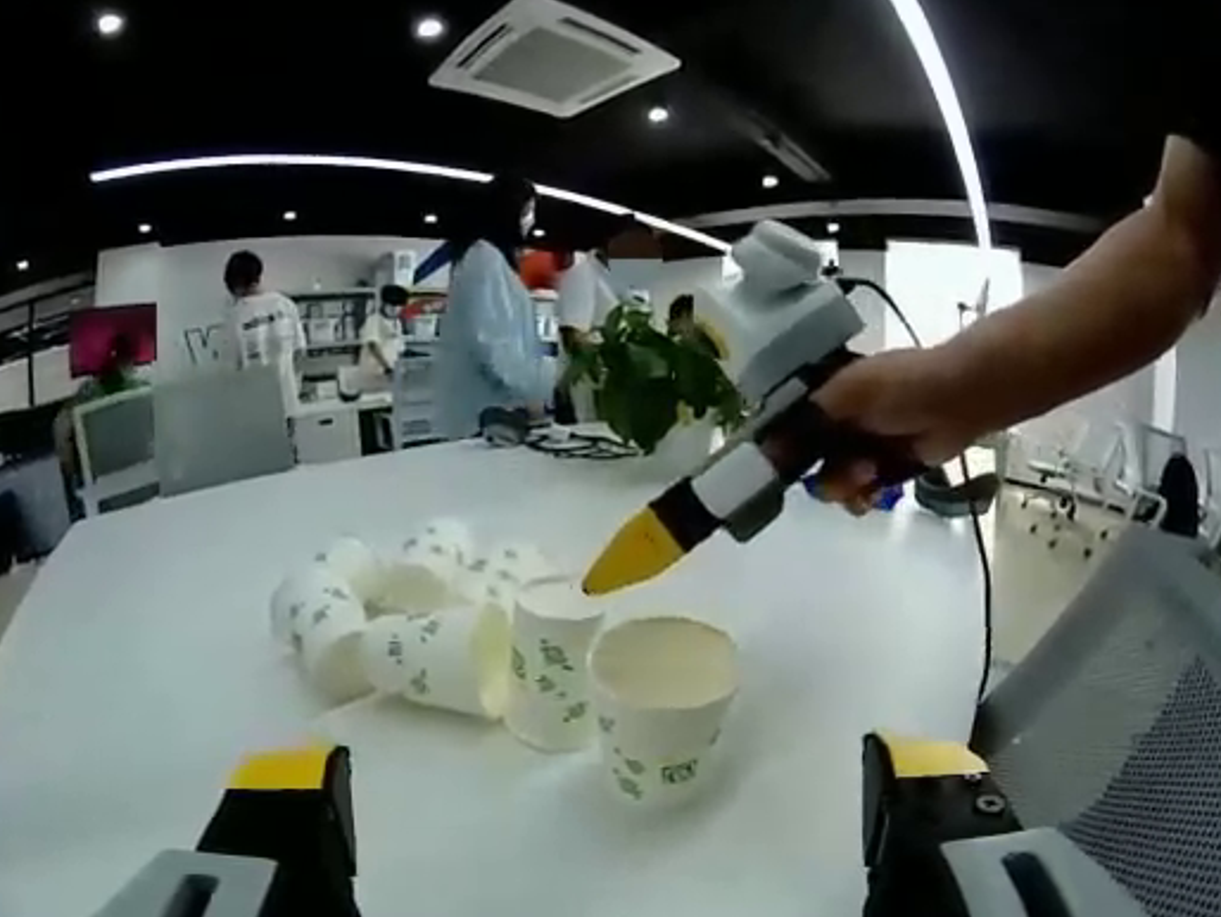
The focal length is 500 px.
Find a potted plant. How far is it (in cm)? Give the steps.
Position in the image: (663, 388)
Edges: (604, 325), (712, 433)
Size in pixels = √((712 - 604)² + (433 - 325)²) = 153 px
True size ≈ 26.9 cm
Depth = focal length × true size / size in pixels = 500 × 26.9 / 153 = 87.9 cm
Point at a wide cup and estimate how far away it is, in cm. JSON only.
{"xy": [431, 656], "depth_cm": 27.1}
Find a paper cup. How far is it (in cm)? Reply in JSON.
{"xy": [663, 668], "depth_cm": 21.8}
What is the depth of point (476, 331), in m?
1.28
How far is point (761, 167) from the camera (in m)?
3.83
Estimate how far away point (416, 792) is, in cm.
22.6
